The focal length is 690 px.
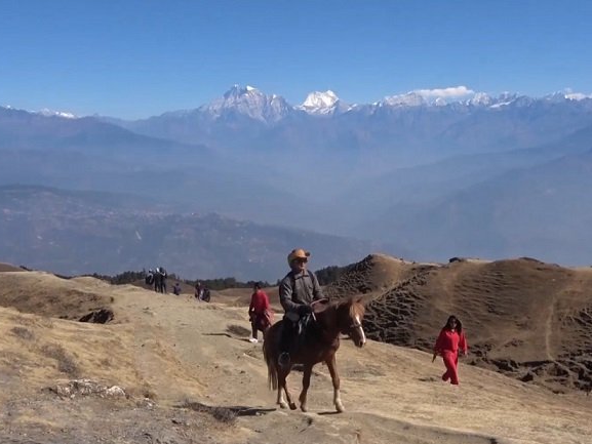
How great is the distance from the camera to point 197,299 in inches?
1302

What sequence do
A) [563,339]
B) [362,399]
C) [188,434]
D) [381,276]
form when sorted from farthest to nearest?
[381,276], [563,339], [362,399], [188,434]

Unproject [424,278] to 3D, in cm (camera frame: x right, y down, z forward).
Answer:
(714, 315, 3814)

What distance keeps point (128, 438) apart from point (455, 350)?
10.3 meters

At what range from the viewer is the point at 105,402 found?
32.7 ft

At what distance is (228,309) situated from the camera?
92.8 feet

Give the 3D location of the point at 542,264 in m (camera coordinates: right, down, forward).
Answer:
(14.00, 2.40, 38.59)

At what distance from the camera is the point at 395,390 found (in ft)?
51.3

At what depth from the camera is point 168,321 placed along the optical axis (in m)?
21.2

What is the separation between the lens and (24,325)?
14392 mm

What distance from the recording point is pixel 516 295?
34427 mm

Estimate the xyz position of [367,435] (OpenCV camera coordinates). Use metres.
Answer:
(1.01, 3.00, 9.65)

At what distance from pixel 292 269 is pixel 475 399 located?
23.0 feet

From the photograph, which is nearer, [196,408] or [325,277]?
[196,408]

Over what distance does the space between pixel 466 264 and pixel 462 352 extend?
2394cm

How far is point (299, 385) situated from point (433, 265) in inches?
1308

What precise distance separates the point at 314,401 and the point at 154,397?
10.2 feet

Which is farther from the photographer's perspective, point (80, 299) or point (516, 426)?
point (80, 299)

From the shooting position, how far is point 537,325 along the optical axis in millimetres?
31003

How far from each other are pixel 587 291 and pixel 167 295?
66.1ft

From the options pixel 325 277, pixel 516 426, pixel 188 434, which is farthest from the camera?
pixel 325 277

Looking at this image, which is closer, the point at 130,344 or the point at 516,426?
the point at 516,426

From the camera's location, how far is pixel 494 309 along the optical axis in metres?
33.8
